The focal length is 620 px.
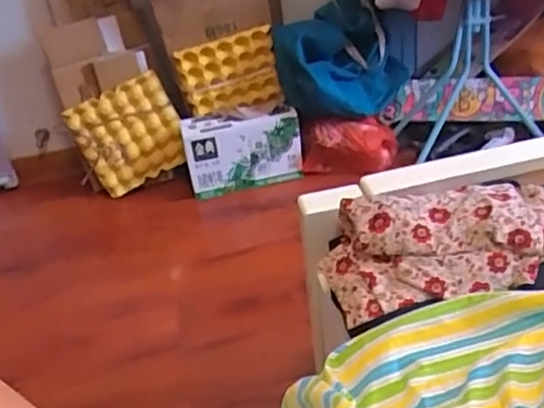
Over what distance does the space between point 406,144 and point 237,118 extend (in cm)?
52.5

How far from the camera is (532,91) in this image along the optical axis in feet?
5.783

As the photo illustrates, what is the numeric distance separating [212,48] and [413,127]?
638mm

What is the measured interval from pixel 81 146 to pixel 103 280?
43.6 cm

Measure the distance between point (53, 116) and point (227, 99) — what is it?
0.530m

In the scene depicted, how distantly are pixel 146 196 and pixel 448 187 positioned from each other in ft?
3.619

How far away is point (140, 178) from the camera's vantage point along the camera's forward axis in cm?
184.4

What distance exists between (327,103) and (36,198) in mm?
941

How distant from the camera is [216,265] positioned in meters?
1.624

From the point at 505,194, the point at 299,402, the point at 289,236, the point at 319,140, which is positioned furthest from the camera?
the point at 319,140

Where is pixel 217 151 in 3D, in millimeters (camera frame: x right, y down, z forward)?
(-154, -149, 1771)

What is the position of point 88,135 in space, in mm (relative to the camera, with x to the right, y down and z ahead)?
(-531, -199, 1809)

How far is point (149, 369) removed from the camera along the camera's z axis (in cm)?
139.2

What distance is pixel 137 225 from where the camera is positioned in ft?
5.816

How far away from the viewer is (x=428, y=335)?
724mm

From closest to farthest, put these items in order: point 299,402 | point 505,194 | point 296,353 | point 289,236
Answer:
point 299,402
point 505,194
point 296,353
point 289,236

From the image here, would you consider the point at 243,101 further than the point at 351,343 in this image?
Yes

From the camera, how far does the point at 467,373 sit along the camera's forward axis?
0.659m

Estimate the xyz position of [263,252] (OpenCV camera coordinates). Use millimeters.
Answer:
(-22, 123, 1577)

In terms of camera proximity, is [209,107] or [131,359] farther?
[209,107]

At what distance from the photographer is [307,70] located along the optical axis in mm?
1654

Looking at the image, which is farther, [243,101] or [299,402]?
[243,101]

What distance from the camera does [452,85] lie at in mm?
1805
